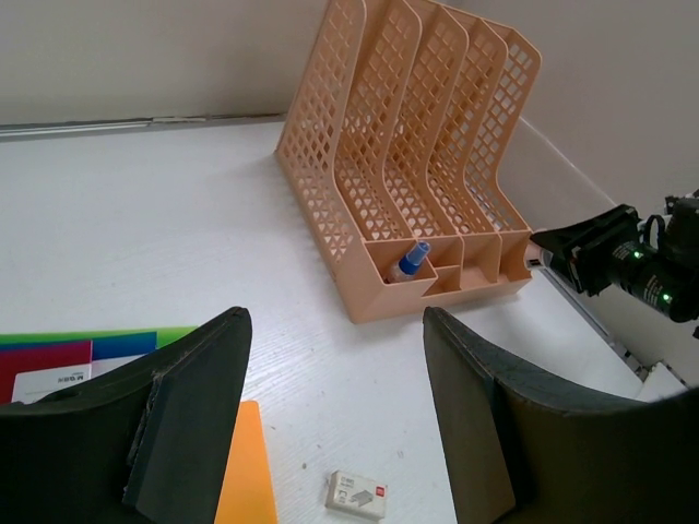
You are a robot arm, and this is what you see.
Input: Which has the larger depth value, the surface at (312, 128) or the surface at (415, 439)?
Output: the surface at (312, 128)
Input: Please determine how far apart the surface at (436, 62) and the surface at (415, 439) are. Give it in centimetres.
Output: 49.9 cm
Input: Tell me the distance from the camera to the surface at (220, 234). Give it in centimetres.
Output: 53.8 cm
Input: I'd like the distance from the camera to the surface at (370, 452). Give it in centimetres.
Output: 44.3 cm
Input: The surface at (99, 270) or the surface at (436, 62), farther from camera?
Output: the surface at (436, 62)
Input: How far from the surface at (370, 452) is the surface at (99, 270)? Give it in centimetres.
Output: 34.2 cm
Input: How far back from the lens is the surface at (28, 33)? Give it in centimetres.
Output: 47.3 cm
